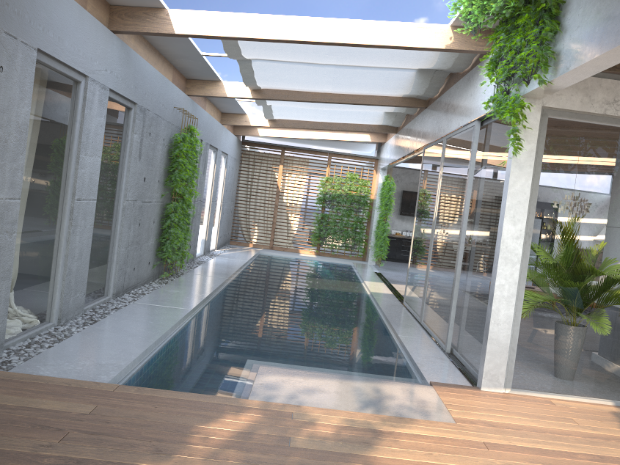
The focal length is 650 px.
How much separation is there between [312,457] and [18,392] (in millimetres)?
2071

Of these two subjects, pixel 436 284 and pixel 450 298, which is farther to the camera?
pixel 436 284

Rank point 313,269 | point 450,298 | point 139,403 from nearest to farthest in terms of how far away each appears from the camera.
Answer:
point 139,403 < point 450,298 < point 313,269

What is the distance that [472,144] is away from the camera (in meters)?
7.54

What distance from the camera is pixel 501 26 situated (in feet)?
19.8

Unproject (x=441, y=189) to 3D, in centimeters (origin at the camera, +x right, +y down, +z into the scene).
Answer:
(185, -60, 908)

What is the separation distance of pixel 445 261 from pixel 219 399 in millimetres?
4227

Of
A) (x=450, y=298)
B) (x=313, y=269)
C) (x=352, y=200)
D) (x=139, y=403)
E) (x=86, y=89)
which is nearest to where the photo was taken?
(x=139, y=403)

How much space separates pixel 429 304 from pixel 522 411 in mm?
3546

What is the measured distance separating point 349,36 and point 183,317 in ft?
12.3

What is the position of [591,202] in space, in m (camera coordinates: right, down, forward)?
(2.60, -0.28, 5.92)

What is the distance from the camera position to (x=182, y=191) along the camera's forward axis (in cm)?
1052

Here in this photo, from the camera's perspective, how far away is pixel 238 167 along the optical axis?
19.3 meters

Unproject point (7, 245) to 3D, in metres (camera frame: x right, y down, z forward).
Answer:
(-2.38, 0.10, 5.22)

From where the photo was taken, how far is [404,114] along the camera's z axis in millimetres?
13789

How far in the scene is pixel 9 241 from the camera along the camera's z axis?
5.24 metres

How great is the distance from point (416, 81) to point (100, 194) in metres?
5.01

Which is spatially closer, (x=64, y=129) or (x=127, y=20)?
(x=64, y=129)

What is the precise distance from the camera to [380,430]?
4531mm

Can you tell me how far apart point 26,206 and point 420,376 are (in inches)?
157

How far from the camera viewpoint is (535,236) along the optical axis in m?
5.93

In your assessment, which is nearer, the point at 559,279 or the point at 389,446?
the point at 389,446

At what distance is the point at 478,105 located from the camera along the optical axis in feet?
24.3
